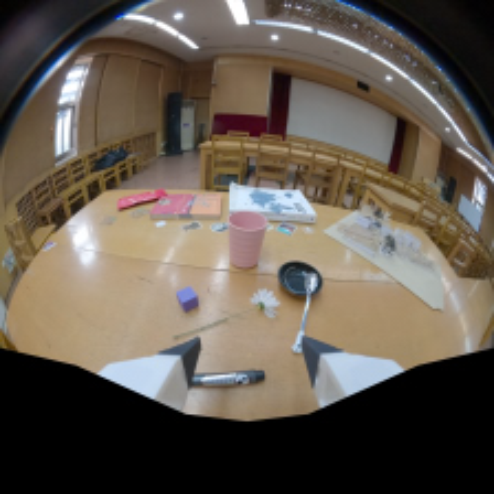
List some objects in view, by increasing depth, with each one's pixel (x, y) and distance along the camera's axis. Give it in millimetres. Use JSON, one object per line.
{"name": "black marker pen", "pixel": [237, 376], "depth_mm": 217}
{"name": "purple cube", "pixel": [188, 301], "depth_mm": 307}
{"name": "white daisy flower", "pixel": [263, 298], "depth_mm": 327}
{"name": "black round dish", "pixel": [292, 274], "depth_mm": 390}
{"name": "pink cup", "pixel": [245, 228], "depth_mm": 425}
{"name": "small photo card", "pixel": [287, 228], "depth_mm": 568}
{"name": "pink and orange book", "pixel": [173, 206], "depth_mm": 597}
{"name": "white book", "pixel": [292, 206], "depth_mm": 624}
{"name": "red packet", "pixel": [155, 195], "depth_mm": 673}
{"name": "wooden chair", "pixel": [272, 157], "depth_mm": 2009}
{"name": "wooden chair", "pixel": [228, 159], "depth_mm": 2060}
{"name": "wooden chair", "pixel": [325, 175], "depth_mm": 2343}

